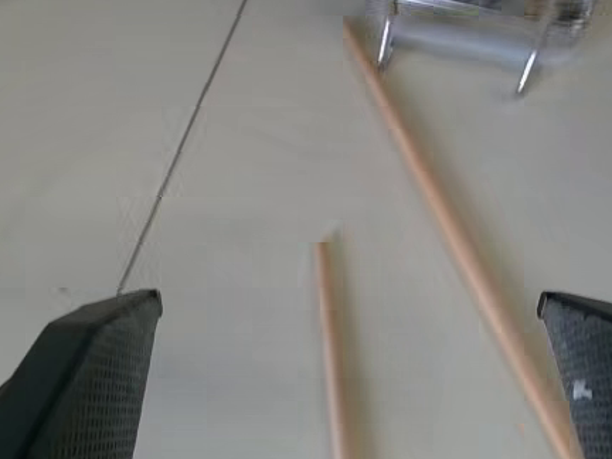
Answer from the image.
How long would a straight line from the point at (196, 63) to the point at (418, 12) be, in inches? 4.1
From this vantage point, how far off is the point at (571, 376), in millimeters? 92
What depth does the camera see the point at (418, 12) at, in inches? 9.9
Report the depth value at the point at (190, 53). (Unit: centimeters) 27.6
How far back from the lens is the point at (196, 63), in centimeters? 27.2
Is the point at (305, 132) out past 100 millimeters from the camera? yes
